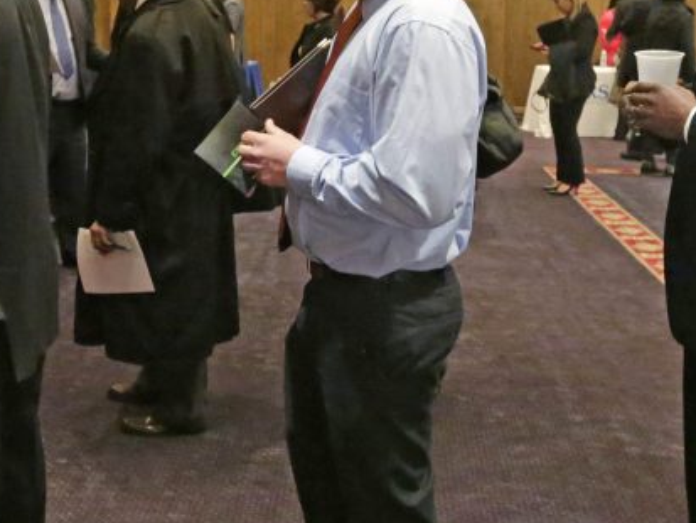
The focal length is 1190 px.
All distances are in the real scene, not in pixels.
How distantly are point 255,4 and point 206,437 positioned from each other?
29.8 ft

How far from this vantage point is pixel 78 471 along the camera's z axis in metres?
3.34

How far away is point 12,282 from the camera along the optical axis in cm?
191

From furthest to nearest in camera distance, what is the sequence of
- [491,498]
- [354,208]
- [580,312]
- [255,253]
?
1. [255,253]
2. [580,312]
3. [491,498]
4. [354,208]

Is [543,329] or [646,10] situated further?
[646,10]

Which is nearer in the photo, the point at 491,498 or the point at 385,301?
the point at 385,301

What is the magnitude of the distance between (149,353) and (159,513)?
0.65 meters

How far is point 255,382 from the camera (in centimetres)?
417

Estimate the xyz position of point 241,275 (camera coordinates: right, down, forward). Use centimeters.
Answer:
(-51, 7, 573)

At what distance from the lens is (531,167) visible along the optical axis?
9555mm

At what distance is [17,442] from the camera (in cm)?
213

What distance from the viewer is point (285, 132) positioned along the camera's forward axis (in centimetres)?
203

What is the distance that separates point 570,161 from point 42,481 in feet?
20.7

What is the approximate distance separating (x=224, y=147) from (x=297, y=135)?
0.17m

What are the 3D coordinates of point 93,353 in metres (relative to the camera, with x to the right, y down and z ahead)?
(-0.95, 0.34, 4.43)

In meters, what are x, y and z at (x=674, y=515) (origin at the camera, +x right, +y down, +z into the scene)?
(0.86, 0.66, 3.16)

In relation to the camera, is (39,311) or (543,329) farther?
(543,329)

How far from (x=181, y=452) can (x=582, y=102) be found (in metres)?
5.31

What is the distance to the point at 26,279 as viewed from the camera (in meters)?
1.93

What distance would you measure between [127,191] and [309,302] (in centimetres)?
142

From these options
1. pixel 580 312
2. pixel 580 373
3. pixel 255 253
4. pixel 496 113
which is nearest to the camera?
pixel 496 113

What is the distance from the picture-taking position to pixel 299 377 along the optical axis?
220 cm

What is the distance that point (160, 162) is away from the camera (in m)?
3.42
